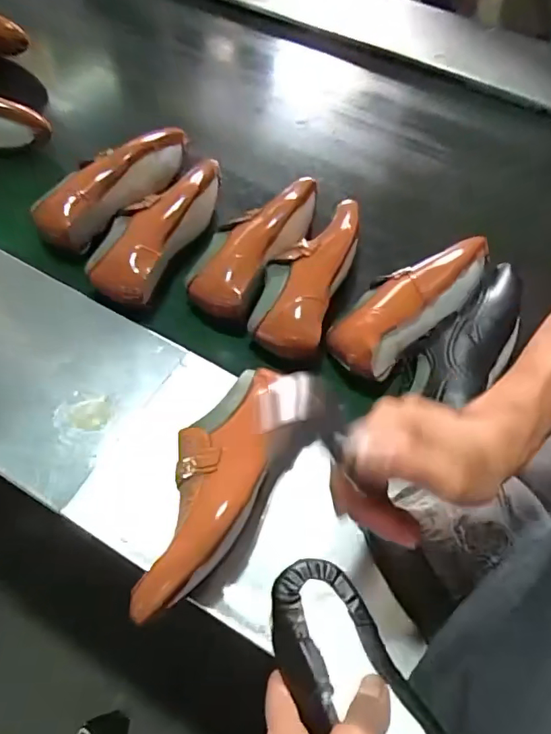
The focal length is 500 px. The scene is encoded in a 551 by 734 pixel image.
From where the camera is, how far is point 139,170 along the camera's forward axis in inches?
27.68

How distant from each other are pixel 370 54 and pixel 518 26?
510mm

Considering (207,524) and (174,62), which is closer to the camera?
(207,524)

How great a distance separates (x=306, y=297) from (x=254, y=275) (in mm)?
76

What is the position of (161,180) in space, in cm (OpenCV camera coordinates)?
(-16.7, -27.5, 74.2)

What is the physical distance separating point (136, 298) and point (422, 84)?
70.0cm

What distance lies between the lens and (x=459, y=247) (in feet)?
2.14

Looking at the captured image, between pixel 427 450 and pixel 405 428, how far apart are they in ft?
0.06

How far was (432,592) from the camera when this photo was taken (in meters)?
0.45

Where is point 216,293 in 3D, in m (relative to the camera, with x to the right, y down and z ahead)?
(-0.074, -0.093, 0.633)

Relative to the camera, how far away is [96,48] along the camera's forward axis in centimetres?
115.3

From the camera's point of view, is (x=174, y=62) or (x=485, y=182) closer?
(x=485, y=182)

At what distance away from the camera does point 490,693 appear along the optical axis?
30.7 centimetres

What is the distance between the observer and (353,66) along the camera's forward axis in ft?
3.18

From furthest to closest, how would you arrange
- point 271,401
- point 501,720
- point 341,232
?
point 341,232 → point 271,401 → point 501,720

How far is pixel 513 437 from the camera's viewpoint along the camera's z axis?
0.33m

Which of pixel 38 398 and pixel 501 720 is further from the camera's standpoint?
pixel 38 398

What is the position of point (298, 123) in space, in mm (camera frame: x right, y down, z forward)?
(40, -433, 896)

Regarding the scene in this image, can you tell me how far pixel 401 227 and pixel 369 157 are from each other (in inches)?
6.30

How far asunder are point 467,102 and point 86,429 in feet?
2.86

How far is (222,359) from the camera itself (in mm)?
690

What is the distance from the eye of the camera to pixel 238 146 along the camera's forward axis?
0.85m

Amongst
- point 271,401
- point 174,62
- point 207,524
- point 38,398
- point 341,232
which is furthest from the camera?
point 174,62
